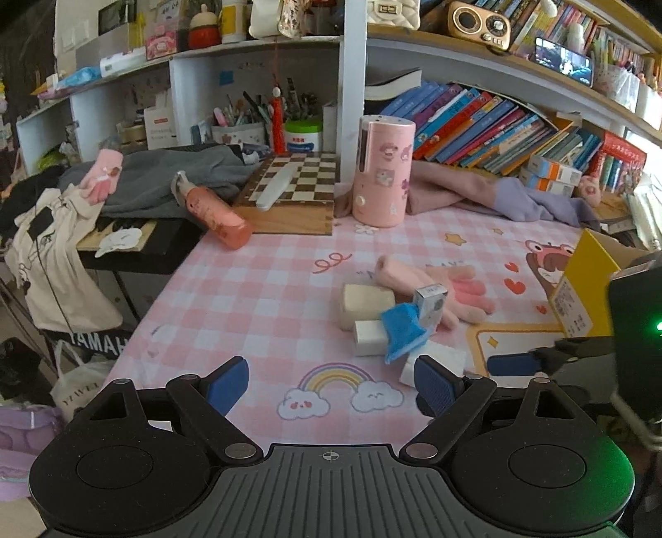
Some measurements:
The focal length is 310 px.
gripper opening for the pink cylinder at (383,170): 8.0 centimetres
the orange bottle at (213,215) range from camera: 38.5 centimetres
the pink cylinder at (383,170) camera distance: 40.6 centimetres
